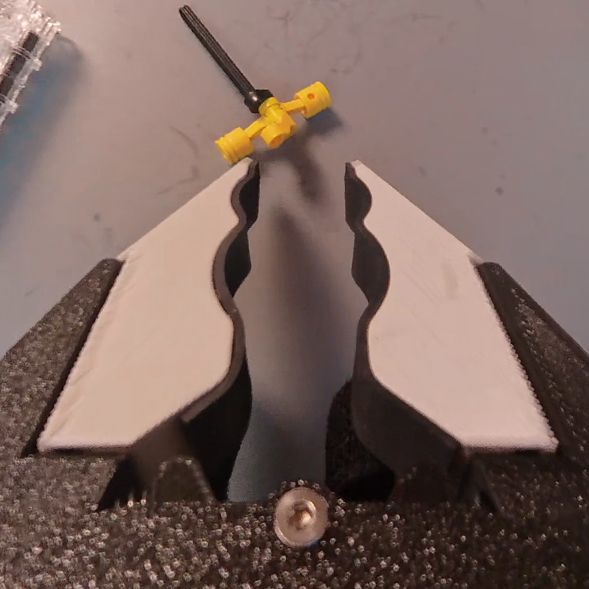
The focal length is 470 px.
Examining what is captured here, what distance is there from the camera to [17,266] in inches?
5.99

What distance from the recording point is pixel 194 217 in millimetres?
107

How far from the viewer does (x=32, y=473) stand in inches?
2.58

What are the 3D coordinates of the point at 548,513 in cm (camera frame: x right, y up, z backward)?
(3.0, -2.5, -6.0)

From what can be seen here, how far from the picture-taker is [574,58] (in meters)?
0.178

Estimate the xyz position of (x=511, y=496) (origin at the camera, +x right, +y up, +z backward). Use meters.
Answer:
(0.027, -0.024, -0.062)

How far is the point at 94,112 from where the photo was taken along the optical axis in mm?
154

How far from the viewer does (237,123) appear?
0.160 m

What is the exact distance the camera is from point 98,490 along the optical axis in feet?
0.209

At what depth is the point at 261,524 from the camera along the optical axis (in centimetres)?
5.7

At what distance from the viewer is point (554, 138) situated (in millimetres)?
177
